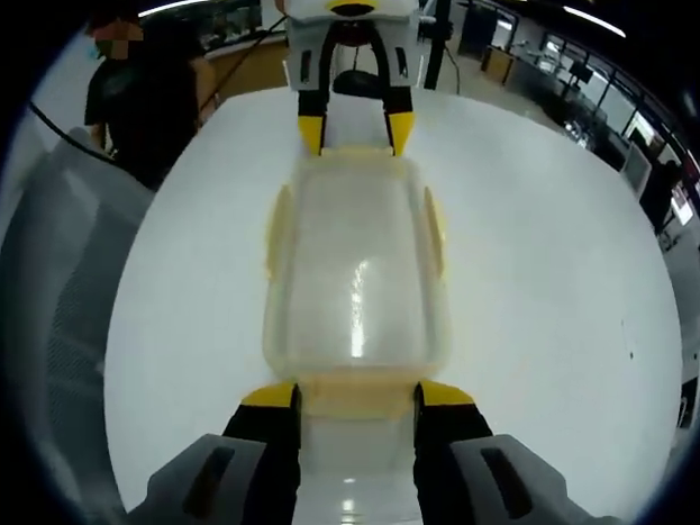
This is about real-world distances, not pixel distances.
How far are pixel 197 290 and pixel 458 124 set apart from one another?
37.8 cm

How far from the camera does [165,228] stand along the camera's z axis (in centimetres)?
18.4

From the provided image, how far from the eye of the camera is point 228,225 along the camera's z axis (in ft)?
0.60

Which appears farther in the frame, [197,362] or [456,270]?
[456,270]

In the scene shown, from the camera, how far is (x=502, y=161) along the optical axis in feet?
0.80

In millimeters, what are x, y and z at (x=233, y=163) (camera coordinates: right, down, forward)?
(-129, -110, 225)

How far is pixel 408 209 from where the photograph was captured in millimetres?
180

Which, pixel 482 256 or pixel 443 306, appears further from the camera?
pixel 482 256

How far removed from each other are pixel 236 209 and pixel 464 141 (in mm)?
282

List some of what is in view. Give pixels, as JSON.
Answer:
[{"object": "person", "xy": [144, 90]}]

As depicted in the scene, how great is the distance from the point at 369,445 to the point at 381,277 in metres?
0.11

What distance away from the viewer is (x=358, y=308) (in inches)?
5.57

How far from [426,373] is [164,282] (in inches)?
8.32

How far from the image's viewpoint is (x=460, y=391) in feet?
0.28

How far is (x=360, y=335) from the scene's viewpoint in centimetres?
13.3

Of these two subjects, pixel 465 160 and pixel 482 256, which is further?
pixel 465 160

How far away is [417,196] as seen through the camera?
0.19 metres

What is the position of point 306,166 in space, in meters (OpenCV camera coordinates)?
(-0.041, -0.089, 0.206)
